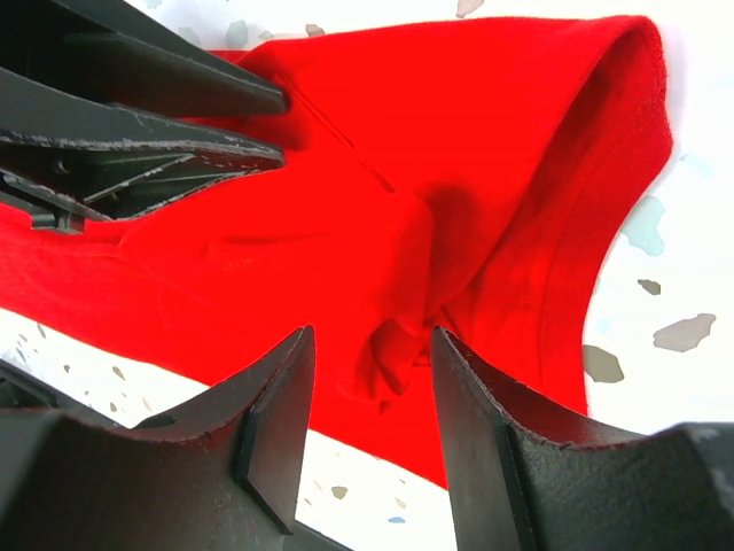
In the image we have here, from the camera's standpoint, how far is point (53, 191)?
16.0cm

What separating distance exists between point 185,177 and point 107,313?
0.24m

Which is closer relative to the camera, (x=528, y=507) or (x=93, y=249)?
(x=528, y=507)

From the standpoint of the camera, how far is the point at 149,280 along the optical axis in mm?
321

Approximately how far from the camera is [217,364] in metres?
0.33

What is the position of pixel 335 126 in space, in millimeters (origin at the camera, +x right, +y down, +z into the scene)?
(-18, -67, 195)

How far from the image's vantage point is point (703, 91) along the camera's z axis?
5.36 inches

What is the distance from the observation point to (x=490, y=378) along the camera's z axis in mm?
98

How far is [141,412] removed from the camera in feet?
1.45

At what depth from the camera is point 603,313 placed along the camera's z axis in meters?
0.18

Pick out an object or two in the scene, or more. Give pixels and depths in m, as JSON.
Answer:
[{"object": "shirt", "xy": [459, 150], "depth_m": 0.170}]

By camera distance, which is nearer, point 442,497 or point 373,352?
point 373,352

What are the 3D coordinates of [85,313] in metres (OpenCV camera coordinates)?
(-0.257, 0.028, 0.395)

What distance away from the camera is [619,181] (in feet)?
0.51

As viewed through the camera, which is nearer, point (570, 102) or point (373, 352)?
point (570, 102)

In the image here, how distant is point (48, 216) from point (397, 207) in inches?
5.51

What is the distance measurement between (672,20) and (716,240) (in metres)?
0.07

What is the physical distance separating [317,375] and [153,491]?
0.22 meters
